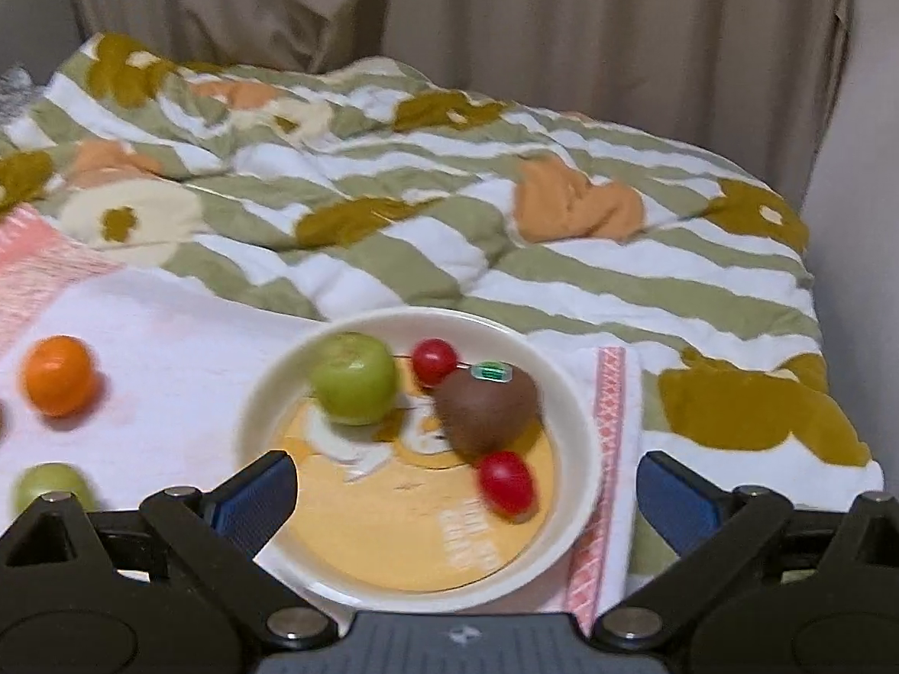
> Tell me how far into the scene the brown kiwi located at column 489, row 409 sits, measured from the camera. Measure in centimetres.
approximately 30.3 cm
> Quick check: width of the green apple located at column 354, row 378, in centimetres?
approximately 5.1 cm
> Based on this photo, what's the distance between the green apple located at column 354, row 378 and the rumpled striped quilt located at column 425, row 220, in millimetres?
approximately 489 mm
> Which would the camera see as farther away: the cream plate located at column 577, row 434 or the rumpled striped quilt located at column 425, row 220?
the rumpled striped quilt
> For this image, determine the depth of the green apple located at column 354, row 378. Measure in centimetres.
approximately 30.5 cm
